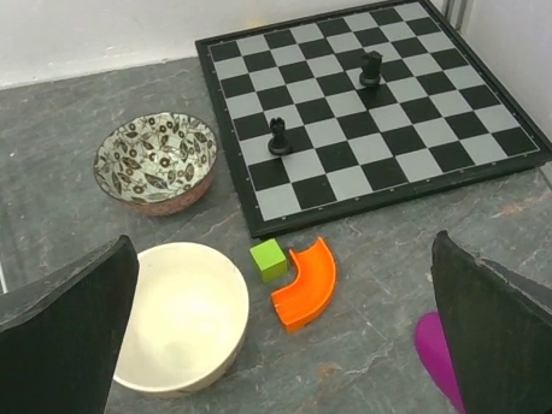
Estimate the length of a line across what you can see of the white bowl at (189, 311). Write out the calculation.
Actual size ≈ 11.7 cm
Edge pixels: (170, 396), (202, 244)
Size in pixels = sqrt((202 - 170)^2 + (396 - 244)^2) = 155 px
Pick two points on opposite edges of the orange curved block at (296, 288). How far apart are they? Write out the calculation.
Actual size ≈ 6.0 cm
Edge pixels: (272, 301), (336, 269)
Size in pixels = sqrt((336 - 272)^2 + (301 - 269)^2) = 72 px
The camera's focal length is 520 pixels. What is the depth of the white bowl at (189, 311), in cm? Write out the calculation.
Depth = focal length * actual size / size in pixels = 520 * 11.7 / 155 = 39.3 cm
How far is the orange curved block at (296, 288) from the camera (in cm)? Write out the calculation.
Depth = focal length * actual size / size in pixels = 520 * 6.0 / 72 = 43.3 cm
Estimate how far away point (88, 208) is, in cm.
52.3
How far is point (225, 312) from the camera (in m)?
0.413
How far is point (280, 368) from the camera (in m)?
0.409
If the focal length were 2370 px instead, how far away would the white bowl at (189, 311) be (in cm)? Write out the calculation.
Depth = focal length * actual size / size in pixels = 2370 * 11.7 / 155 = 178.9 cm
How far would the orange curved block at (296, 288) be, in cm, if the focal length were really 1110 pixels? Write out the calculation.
Depth = focal length * actual size / size in pixels = 1110 * 6.0 / 72 = 92.5 cm
